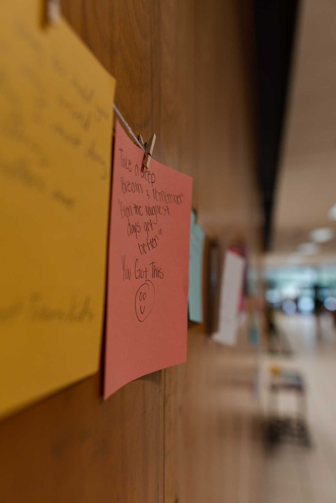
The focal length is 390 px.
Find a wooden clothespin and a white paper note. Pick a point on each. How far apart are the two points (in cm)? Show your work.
Wooden clothespin: at (147, 149), depth: about 34.6 cm
White paper note: at (230, 298), depth: about 80.7 cm
Offset across the image: about 24.1 cm
Depth offset = 80.7 - 34.6 = 46.1 cm
Total distance = sqrt(offset across the image^2 + depth offset^2) = sqrt(24.1^2 + 46.1^2) = 52.0 cm
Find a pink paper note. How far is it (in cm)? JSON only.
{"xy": [146, 267], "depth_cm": 35.4}
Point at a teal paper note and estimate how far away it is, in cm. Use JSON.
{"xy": [196, 271], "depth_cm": 55.0}
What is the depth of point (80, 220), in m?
0.260
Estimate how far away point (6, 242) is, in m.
0.210
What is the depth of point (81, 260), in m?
0.264
